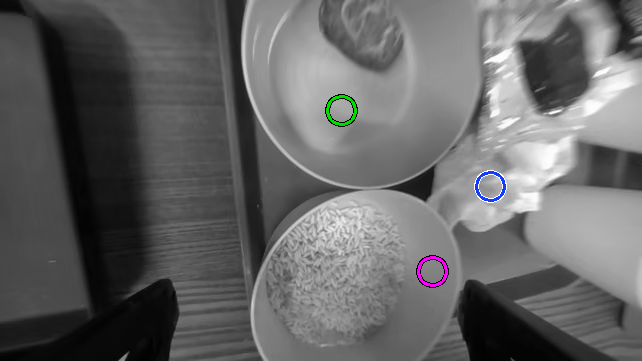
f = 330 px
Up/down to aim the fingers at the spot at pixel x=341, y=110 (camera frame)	up
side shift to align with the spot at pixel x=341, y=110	0.012 metres to the right
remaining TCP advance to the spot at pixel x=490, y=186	0.089 metres
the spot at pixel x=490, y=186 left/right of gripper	right
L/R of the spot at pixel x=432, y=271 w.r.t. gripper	right
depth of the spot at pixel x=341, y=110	0.192 metres
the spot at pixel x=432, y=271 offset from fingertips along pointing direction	0.082 metres
